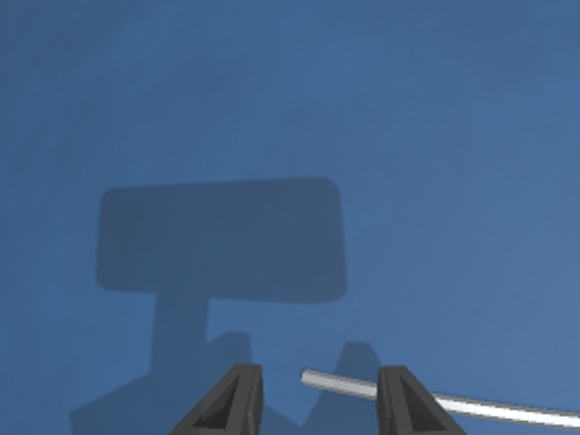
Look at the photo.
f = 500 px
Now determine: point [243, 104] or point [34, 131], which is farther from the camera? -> Point [34, 131] is further away.
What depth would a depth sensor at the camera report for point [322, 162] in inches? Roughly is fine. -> It's 6 inches away.
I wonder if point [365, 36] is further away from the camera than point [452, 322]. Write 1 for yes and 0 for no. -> 1
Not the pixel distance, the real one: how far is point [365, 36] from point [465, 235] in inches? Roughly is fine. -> About 3 inches, straight-line.
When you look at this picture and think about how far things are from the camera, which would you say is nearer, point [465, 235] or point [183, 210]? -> Point [465, 235], by the look of it.
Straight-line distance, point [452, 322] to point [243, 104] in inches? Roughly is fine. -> Around 4 inches.
